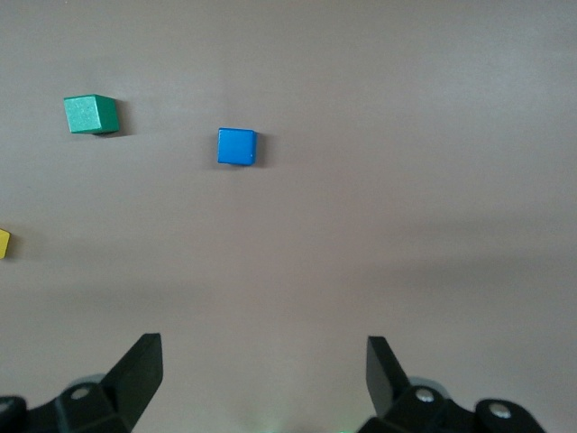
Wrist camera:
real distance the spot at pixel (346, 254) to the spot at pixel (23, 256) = 22 in
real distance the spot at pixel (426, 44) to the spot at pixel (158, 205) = 19 in
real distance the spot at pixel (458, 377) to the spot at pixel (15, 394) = 32 in
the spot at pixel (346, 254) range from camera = 22 in
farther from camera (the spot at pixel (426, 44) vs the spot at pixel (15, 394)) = The spot at pixel (15, 394)
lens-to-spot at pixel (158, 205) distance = 22 in
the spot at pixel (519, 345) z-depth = 23 in
